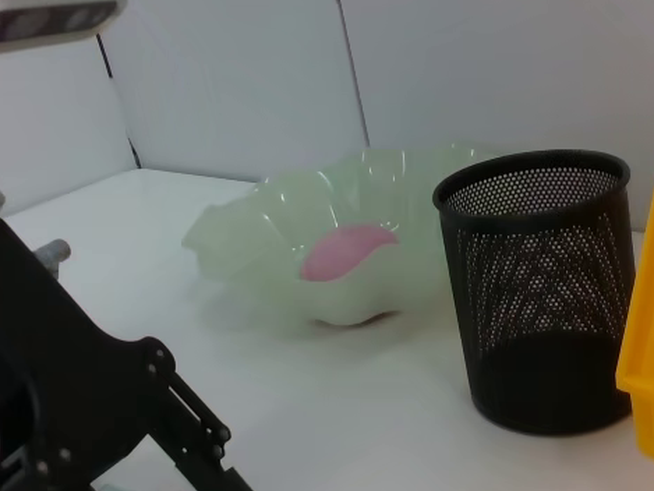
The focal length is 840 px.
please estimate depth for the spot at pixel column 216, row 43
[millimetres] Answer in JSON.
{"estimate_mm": 787}
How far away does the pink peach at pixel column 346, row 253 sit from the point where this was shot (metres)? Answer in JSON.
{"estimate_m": 0.506}
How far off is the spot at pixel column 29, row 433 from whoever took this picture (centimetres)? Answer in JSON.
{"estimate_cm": 27.1}
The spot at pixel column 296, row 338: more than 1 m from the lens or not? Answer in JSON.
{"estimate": false}
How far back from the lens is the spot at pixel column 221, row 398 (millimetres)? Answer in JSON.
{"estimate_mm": 463}
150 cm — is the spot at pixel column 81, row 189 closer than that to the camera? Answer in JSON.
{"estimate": true}
